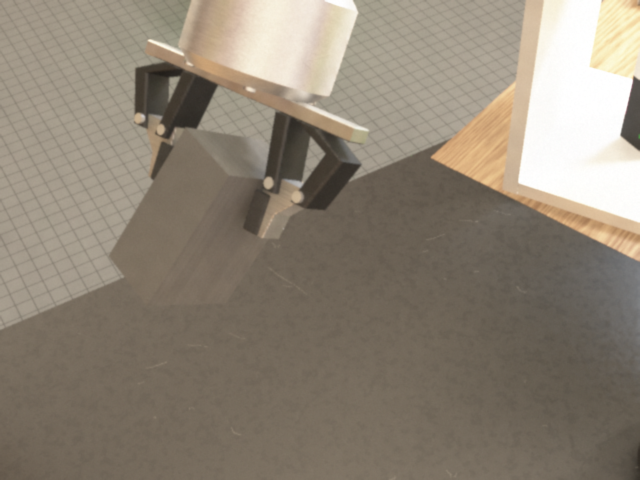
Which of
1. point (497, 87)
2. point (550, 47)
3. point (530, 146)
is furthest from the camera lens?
point (497, 87)

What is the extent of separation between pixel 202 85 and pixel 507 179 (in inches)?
20.92

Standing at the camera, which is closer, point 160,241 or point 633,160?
point 160,241

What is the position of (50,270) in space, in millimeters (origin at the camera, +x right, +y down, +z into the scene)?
(-476, 54, 1819)

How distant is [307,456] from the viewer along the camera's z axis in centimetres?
74.0

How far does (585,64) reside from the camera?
1.001 metres

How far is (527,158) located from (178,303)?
0.549 m

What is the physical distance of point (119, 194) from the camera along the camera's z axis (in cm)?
194.9

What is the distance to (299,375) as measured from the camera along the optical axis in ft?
2.592

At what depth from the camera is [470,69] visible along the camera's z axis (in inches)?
85.70

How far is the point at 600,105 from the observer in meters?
0.978

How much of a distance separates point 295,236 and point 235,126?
121.3 cm

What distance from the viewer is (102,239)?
1868mm

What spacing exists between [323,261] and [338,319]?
0.065 m

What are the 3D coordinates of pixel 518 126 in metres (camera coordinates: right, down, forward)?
(0.167, -0.095, 0.866)

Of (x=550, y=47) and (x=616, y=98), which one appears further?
(x=616, y=98)

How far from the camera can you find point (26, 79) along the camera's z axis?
2209 millimetres
